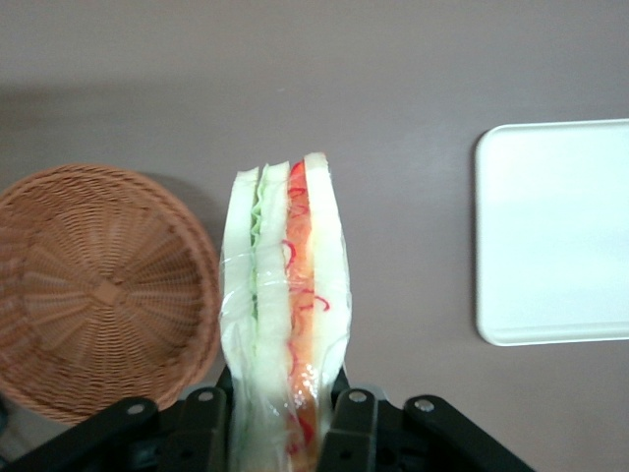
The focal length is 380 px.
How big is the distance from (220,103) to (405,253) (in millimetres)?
282

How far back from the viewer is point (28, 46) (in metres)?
0.437

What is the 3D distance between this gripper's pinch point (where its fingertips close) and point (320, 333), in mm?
40

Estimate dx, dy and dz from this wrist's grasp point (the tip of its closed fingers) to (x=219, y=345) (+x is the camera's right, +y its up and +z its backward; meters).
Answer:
(-0.099, -0.067, -0.272)

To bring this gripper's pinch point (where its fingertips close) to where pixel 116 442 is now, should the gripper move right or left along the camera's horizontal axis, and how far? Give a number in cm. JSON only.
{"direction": "left", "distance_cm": 3.9}

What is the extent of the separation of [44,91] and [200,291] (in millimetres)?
295

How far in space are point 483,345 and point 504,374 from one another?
0.157 ft

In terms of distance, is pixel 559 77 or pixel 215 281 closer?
pixel 215 281

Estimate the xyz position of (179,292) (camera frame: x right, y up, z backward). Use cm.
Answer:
(-16.3, -6.1, -45.0)

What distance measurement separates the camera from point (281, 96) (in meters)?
0.444

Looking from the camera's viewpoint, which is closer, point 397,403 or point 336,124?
point 336,124

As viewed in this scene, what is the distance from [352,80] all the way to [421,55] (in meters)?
0.084

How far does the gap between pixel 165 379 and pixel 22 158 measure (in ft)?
1.022

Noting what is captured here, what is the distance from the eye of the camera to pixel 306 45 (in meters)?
0.438

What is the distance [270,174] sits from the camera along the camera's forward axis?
0.604 ft

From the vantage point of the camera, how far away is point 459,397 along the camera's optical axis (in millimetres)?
483

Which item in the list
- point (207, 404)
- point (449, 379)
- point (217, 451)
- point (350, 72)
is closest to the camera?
point (217, 451)

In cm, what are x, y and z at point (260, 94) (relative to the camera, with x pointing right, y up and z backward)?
(-6.6, 17.1, -44.4)

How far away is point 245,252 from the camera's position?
15.5cm

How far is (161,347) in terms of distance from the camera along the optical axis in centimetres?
45.8

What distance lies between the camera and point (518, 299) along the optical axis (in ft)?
1.530

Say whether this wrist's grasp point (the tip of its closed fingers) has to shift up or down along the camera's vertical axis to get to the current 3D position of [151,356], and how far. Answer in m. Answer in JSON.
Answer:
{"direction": "down", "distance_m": 0.087}

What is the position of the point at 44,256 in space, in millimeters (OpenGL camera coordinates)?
(-322, -18, -447)

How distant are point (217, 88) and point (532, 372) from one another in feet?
1.706

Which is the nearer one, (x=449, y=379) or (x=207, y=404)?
(x=207, y=404)

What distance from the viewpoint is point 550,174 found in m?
0.452

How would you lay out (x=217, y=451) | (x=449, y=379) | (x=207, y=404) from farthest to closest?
(x=449, y=379) → (x=207, y=404) → (x=217, y=451)
